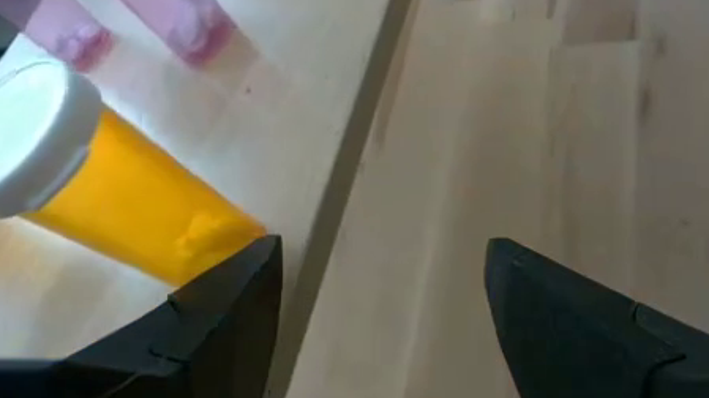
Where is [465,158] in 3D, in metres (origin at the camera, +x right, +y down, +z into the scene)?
(0.061, -0.022, 0.283)

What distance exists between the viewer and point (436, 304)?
0.25 m

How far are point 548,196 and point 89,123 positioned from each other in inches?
8.68

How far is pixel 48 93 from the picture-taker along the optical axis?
8.7cm

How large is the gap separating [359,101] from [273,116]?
25mm

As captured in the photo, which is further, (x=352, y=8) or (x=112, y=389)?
(x=352, y=8)

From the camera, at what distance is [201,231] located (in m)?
0.11

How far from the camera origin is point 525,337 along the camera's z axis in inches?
3.57

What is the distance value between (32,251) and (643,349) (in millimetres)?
169

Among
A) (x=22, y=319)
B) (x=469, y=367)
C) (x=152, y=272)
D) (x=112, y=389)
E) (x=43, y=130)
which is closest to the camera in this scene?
(x=112, y=389)

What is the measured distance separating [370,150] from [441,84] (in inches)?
2.35

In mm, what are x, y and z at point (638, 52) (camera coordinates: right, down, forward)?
(151, -78, 268)

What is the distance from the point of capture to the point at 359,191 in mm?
301

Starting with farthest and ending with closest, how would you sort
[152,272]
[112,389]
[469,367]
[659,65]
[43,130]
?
[659,65] > [469,367] > [152,272] > [43,130] > [112,389]

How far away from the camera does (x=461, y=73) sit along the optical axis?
0.31 meters

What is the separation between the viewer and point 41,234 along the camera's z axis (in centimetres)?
16.3

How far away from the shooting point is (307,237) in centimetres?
12.1

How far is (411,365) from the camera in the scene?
247 millimetres

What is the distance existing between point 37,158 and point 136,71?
110 millimetres

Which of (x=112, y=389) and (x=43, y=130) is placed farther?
(x=43, y=130)

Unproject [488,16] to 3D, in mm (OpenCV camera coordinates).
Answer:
(85, -116, 319)

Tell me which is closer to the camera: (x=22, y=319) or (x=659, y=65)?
(x=22, y=319)

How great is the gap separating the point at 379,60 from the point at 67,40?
0.13 metres
